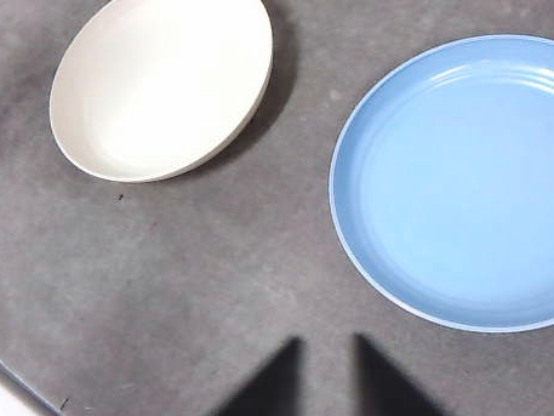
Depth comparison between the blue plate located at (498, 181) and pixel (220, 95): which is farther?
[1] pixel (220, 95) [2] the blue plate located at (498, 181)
1
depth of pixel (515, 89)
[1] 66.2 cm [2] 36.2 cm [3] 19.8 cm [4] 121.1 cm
2
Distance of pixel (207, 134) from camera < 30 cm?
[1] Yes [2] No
2
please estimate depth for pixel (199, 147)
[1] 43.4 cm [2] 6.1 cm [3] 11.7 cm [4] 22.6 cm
1
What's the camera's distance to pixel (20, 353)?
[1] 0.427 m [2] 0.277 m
1
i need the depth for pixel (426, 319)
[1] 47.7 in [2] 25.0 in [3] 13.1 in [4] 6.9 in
3
